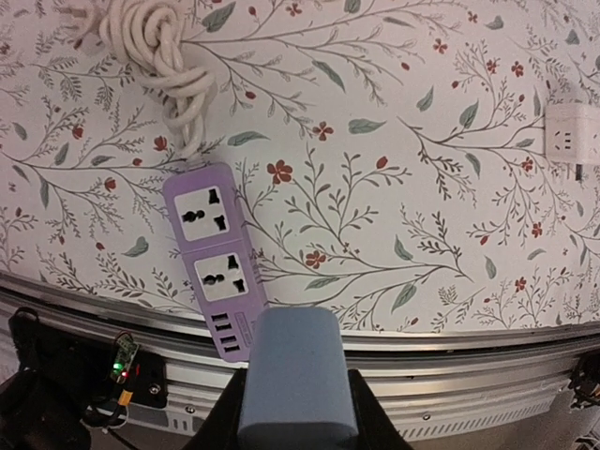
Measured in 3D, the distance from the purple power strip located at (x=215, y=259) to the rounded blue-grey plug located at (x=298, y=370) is 17 centimetres.
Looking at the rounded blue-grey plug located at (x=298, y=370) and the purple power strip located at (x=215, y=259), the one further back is the purple power strip.
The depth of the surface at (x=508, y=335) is 31 centimetres.
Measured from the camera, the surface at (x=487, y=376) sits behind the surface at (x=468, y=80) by 8 centimetres.
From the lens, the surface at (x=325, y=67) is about 23 centimetres away.
